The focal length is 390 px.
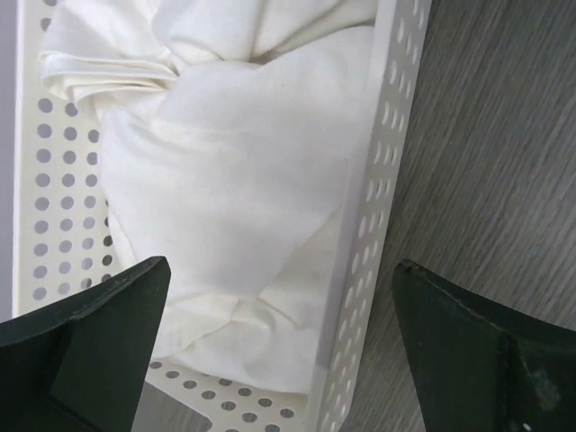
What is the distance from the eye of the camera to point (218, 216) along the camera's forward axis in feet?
0.60

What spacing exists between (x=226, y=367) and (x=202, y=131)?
11.9 centimetres

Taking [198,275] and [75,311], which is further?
[198,275]

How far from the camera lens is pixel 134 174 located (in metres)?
0.19

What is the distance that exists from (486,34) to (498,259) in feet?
0.34

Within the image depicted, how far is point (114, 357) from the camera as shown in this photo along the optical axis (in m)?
0.10

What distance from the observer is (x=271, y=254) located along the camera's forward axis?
0.18m

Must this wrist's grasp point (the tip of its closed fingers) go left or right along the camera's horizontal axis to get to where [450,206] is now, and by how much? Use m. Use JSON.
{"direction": "right", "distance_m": 0.083}

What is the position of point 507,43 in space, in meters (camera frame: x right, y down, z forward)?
(0.097, -0.076, 0.172)

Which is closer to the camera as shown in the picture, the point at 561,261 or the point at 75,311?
the point at 75,311

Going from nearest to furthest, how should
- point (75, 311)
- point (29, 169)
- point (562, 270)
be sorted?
point (75, 311) < point (562, 270) < point (29, 169)

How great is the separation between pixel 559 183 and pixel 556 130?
0.87 inches

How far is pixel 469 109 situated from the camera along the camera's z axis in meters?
0.18

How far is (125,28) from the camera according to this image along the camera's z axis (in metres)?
0.20

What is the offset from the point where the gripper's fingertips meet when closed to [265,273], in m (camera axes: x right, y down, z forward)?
(-0.007, 0.007, 0.035)

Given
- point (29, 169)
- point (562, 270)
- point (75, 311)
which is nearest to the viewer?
point (75, 311)

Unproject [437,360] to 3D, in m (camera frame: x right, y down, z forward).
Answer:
(0.041, 0.040, 0.107)

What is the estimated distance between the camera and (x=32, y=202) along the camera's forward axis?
224mm

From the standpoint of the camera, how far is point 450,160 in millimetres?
187

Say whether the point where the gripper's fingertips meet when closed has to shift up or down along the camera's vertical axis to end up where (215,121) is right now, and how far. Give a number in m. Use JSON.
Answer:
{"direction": "up", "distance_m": 0.062}

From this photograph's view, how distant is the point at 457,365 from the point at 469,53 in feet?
0.48

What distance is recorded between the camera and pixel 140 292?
12.4 cm

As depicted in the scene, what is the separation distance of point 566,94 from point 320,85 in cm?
10.3

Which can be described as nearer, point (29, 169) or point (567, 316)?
point (567, 316)

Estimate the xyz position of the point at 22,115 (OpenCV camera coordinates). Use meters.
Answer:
(-0.147, -0.055, 0.212)

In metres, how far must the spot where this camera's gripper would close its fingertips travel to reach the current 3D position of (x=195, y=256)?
0.06

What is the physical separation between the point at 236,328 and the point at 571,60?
0.638 ft
